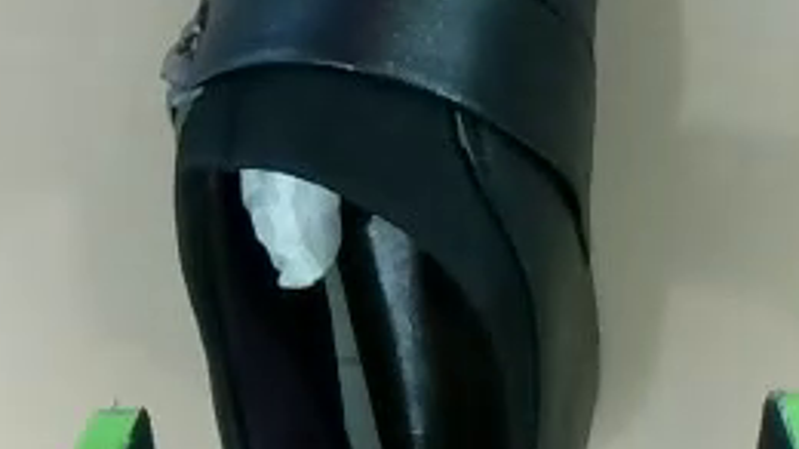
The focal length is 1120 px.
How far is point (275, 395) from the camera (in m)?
0.21
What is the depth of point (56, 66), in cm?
29.9
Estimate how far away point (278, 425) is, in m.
0.21
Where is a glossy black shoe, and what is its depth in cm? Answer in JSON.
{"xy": [385, 56], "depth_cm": 16.9}
